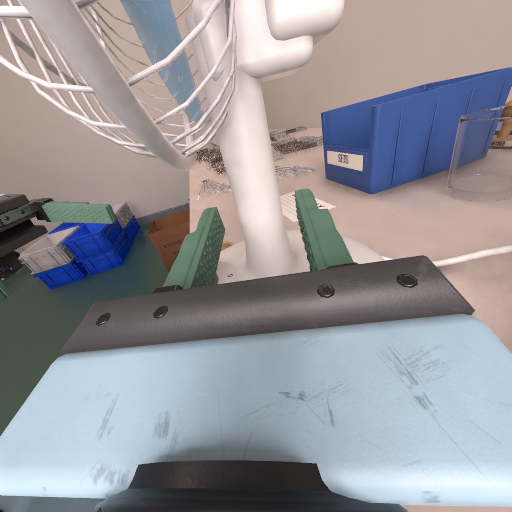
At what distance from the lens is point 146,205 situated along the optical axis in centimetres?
274.0

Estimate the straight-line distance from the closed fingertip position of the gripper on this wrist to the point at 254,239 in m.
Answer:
0.02

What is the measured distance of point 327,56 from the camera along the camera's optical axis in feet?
3.52

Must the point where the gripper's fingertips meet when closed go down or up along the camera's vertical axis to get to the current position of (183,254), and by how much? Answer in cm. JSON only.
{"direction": "down", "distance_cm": 3.0}

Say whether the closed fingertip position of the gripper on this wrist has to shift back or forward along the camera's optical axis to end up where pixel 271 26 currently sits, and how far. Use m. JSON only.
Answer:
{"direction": "back", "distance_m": 0.049}

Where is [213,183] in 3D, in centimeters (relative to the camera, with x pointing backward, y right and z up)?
(-67.7, -13.4, 22.9)

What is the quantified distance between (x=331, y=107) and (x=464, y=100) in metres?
1.04

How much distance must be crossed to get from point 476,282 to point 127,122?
0.25 m

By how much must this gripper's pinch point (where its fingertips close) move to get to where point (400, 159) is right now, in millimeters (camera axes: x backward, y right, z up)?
(-183, 223, 118)

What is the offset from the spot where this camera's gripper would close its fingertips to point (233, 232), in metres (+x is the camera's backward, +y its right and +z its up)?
(-0.201, -0.038, 0.007)

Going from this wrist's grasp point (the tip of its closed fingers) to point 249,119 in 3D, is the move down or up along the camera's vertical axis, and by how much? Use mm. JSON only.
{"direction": "up", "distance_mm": 45}

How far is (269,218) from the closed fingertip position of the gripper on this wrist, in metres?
0.01

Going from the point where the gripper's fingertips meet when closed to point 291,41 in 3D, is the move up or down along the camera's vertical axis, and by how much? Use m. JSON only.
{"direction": "up", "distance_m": 0.074}

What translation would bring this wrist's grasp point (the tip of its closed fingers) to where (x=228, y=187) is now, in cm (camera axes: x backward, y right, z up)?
(-40.3, -7.2, 14.5)

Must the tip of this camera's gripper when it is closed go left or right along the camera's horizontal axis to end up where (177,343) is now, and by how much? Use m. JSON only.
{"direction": "left", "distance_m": 0.022}

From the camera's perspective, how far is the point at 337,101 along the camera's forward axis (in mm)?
1109

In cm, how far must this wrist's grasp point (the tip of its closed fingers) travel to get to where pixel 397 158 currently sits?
30.2

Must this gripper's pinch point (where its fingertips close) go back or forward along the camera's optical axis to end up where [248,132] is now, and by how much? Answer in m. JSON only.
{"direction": "back", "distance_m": 0.027}

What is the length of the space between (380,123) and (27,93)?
10.386 ft

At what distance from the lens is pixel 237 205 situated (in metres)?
0.15
